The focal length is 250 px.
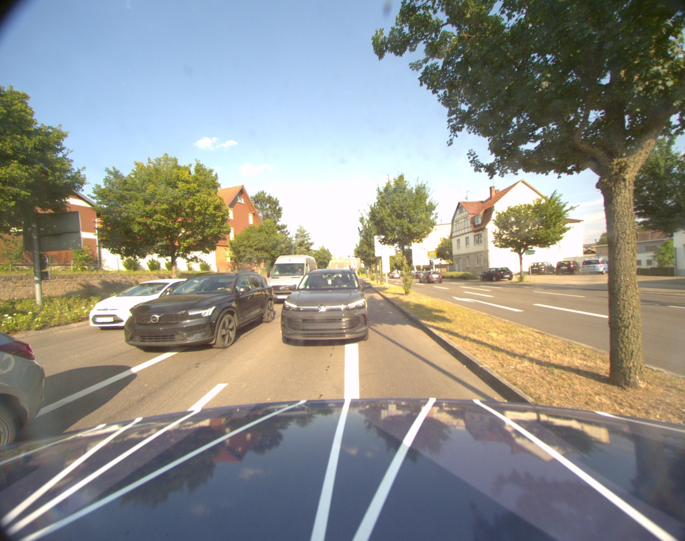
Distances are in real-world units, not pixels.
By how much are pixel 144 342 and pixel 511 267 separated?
37535 millimetres

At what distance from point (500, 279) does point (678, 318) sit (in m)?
19.4

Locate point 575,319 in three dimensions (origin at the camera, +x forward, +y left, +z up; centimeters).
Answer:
(733, -702, -149)

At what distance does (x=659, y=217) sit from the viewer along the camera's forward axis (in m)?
11.6

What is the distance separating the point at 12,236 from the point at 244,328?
1065 centimetres

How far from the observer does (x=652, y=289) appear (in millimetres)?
13213

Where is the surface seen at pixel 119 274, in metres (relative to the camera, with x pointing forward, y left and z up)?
(19.63, 17.13, -0.35)

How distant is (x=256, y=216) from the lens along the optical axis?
40.3 meters

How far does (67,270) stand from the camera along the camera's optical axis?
19.5m

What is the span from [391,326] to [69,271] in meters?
24.0

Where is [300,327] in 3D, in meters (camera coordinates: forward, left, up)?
(4.68, 0.79, -1.07)

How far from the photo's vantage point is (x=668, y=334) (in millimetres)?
5431

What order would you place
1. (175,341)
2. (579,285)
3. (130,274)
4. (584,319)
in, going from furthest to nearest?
(130,274) → (579,285) → (584,319) → (175,341)

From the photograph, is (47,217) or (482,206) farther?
(482,206)

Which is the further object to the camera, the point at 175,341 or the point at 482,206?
the point at 482,206

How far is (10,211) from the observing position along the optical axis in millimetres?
7165

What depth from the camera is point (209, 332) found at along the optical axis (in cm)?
478

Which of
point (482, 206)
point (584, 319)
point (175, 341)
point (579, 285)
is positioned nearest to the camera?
point (175, 341)

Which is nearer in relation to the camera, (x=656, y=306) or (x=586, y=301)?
(x=656, y=306)

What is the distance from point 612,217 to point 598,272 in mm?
30257

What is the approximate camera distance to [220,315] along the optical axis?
203 inches

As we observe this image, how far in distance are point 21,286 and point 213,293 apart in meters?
16.9

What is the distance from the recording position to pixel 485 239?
32.7m
